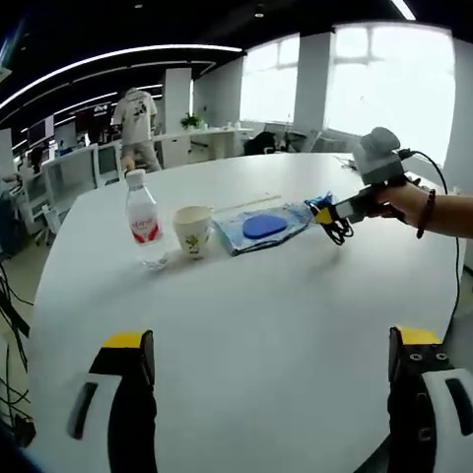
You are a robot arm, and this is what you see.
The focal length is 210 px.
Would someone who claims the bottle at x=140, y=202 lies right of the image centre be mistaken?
Yes
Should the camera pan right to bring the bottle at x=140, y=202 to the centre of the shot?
No
